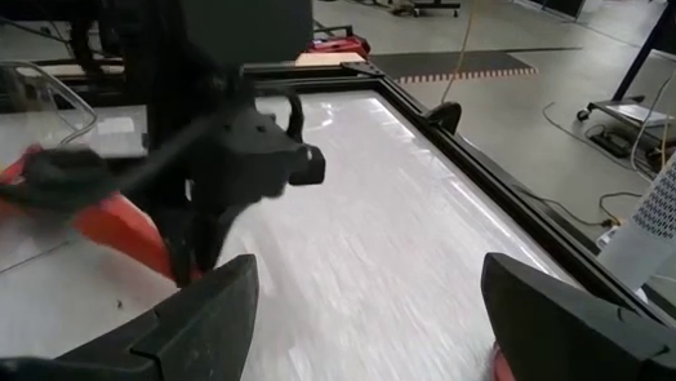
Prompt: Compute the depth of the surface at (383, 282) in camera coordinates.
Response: 37.8 cm

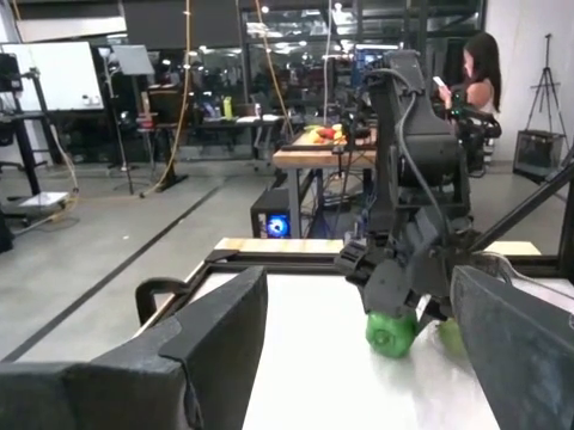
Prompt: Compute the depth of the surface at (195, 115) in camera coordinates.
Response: 383.6 cm

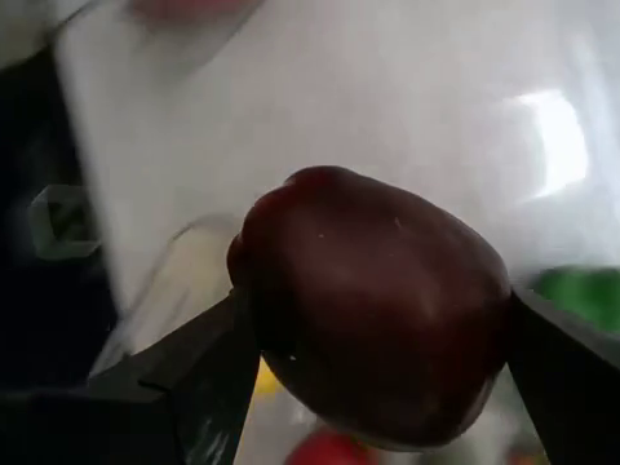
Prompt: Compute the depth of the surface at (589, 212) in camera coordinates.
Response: 22.2 cm

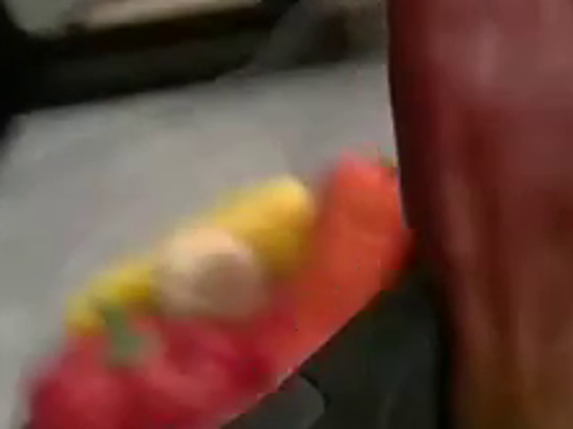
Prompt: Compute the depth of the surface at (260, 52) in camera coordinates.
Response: 51.3 cm

